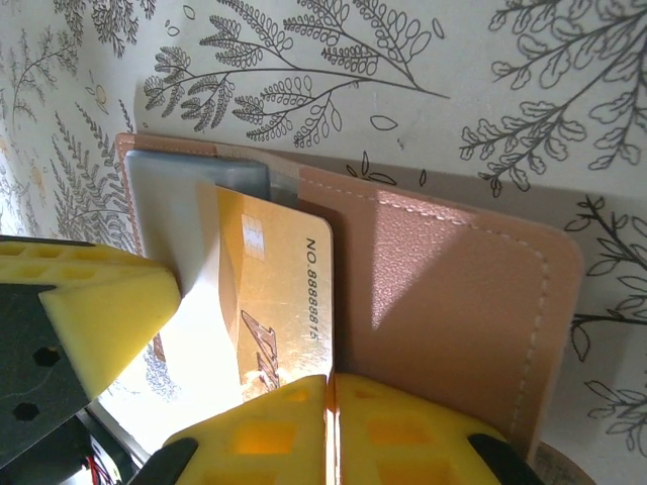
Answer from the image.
depth reading for the point at column 545, row 31	61 millimetres
farther from camera (the point at column 262, row 361 vs the point at column 610, row 273)	The point at column 262, row 361
the point at column 447, row 349 distance from viewpoint	77 millimetres
the point at column 93, row 391 depth (from camera)	113 millimetres
measured depth of the point at column 611, row 146	61 millimetres
